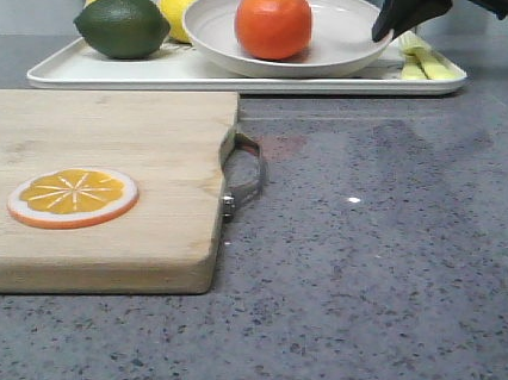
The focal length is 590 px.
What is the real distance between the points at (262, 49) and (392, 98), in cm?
11.9
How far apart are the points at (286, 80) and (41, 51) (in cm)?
42.4
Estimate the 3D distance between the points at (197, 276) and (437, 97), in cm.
32.4
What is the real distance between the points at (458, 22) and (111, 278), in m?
0.69
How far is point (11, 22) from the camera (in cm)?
74.6
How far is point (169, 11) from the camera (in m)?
0.65
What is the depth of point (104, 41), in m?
0.58
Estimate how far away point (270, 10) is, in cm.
49.6
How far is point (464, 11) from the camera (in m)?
0.78
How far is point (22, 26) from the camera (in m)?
0.75
